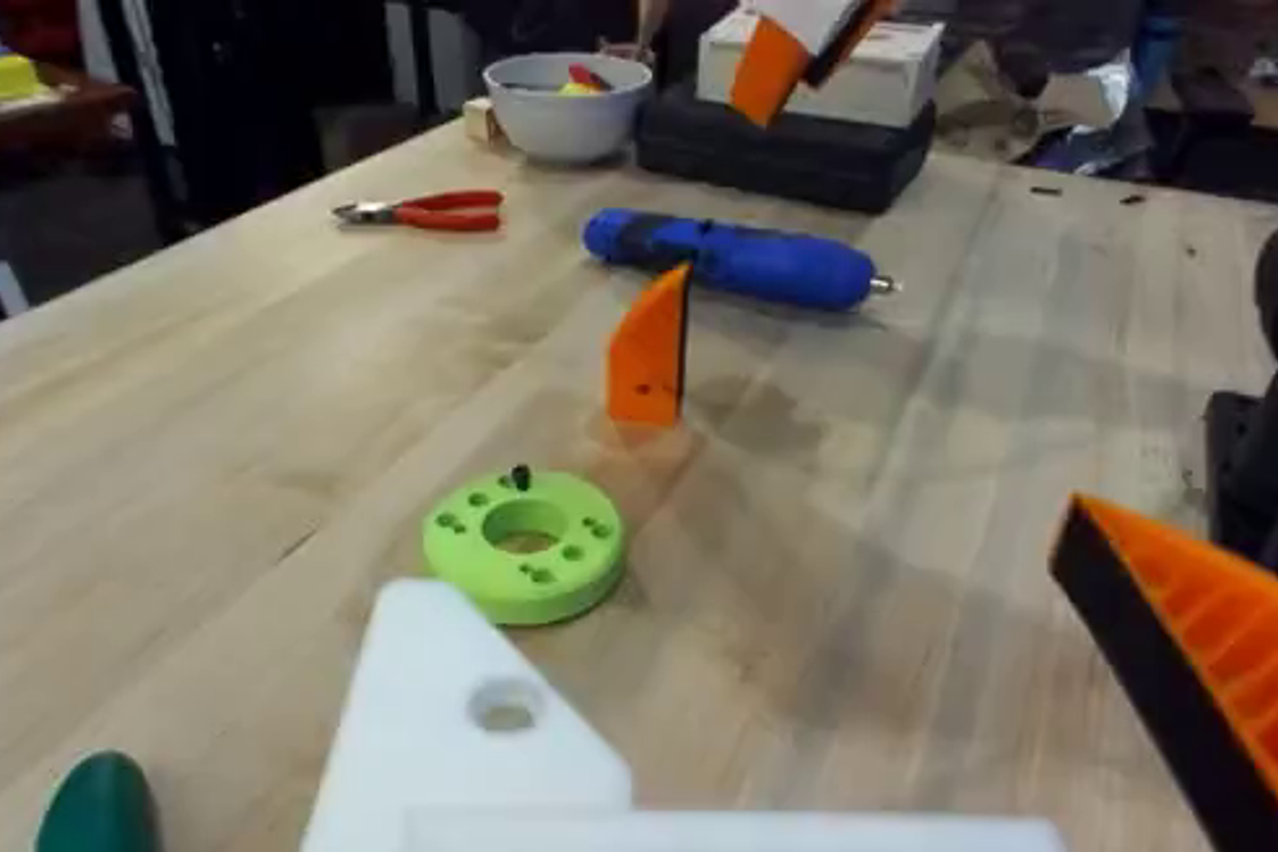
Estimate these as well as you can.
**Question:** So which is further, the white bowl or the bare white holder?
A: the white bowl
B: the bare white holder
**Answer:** A

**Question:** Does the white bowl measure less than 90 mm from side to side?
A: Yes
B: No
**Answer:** B

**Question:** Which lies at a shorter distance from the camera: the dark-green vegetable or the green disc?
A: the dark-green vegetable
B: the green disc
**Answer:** A

